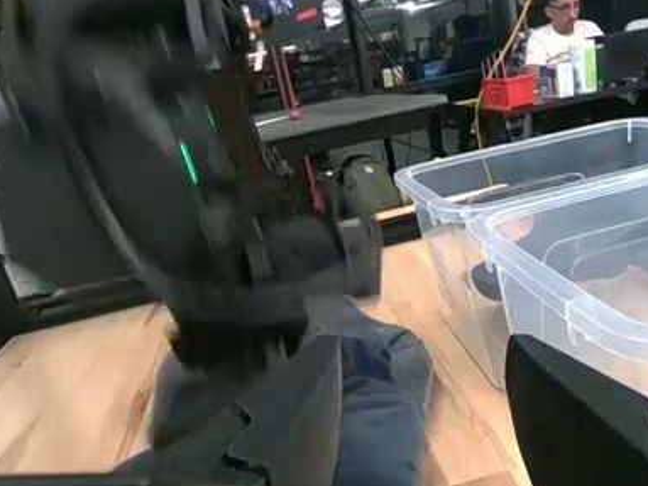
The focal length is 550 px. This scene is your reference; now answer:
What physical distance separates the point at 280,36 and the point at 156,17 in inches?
45.34

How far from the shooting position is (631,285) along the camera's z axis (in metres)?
0.365

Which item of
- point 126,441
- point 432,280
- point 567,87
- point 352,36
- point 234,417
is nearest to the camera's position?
point 234,417

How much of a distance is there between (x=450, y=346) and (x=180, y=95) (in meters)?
0.343

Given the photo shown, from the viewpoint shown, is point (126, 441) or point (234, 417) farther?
point (126, 441)

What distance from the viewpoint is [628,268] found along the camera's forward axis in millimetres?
358

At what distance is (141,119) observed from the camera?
213mm

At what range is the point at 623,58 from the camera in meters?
2.410

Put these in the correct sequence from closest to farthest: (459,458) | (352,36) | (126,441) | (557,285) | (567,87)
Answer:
1. (557,285)
2. (459,458)
3. (126,441)
4. (352,36)
5. (567,87)

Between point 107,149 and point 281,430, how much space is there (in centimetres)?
17.3

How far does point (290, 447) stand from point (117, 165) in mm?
173

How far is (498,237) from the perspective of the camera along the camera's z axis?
279mm

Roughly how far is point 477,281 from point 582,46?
7.878 ft

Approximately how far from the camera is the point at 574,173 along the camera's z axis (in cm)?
49.7

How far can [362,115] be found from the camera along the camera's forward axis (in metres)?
1.234

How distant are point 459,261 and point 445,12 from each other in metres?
3.566

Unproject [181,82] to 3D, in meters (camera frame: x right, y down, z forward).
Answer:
(-0.055, -0.062, 0.222)

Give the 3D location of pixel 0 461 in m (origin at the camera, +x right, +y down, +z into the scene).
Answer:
(-0.268, 0.182, 0.475)

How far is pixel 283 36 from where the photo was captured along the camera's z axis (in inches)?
50.71

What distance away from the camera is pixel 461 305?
1.378 feet

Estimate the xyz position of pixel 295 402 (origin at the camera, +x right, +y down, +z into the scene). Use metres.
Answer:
(-0.004, 0.022, 0.075)

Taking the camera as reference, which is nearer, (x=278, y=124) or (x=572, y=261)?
(x=572, y=261)
